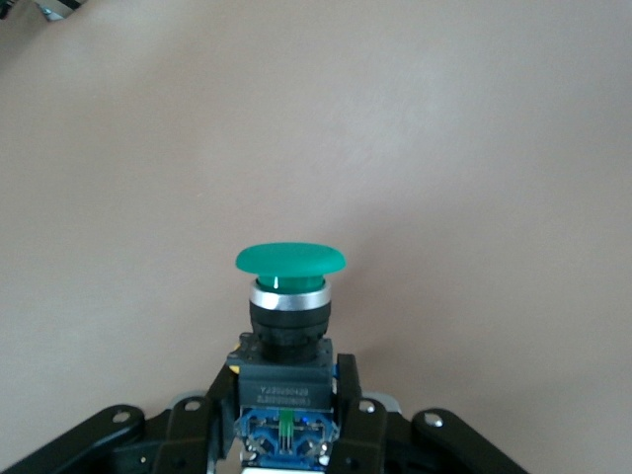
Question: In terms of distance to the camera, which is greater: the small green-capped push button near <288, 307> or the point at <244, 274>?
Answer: point at <244, 274>

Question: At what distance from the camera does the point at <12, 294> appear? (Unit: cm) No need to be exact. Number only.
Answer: 45

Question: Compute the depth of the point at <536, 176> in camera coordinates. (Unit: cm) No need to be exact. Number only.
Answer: 37

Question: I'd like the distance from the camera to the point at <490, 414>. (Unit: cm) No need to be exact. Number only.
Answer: 41

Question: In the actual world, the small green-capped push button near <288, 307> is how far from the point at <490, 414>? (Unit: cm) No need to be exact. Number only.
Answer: 38

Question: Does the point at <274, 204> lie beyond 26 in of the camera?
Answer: no

